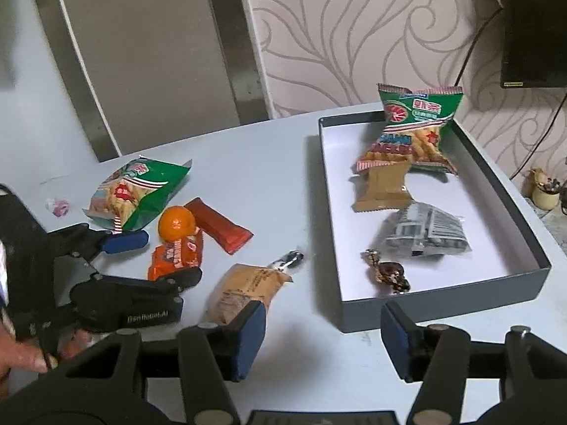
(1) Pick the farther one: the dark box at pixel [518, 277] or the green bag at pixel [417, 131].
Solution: green bag
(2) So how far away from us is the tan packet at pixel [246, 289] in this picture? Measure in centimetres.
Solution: 28.7
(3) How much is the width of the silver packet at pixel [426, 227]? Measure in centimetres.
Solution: 6.5
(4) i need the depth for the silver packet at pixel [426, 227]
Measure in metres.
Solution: 0.304
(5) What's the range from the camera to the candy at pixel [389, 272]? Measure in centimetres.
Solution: 30.0
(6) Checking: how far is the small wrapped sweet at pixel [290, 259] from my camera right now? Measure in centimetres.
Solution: 34.1
